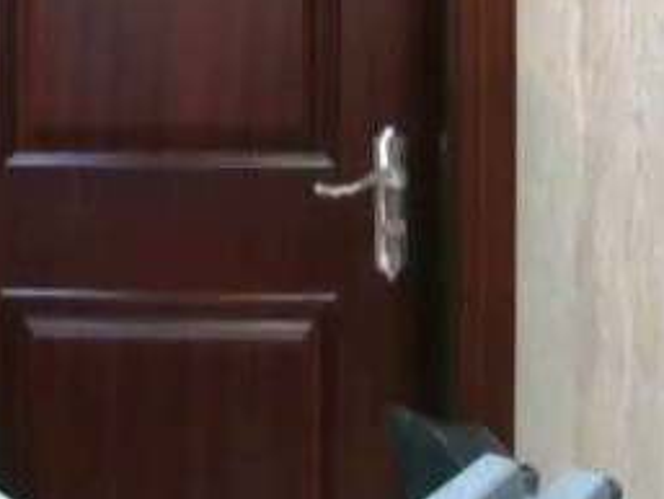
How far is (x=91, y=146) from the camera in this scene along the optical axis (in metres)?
1.082

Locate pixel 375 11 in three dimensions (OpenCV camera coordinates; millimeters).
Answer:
(56, -239, 1135)

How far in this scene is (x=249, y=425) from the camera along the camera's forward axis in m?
1.135

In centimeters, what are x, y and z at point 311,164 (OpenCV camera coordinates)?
(-3.0, -8.7, 113.1)

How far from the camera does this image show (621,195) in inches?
43.09

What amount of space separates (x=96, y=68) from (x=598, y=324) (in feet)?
2.188

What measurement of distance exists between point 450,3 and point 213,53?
0.304 metres

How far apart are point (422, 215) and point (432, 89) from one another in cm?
12.5

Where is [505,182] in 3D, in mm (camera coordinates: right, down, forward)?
(197, -63, 1049)

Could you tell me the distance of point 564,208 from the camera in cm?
108.4

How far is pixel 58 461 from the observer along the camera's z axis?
109.6cm

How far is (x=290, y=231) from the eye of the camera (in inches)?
44.52

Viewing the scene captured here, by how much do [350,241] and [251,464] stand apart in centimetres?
25.7

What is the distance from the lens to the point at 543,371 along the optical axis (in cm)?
108.9

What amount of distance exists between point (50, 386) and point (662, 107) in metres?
0.809

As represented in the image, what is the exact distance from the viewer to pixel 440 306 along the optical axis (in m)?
1.106

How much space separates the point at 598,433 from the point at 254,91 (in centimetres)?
51.9

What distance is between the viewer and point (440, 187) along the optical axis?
3.649 ft
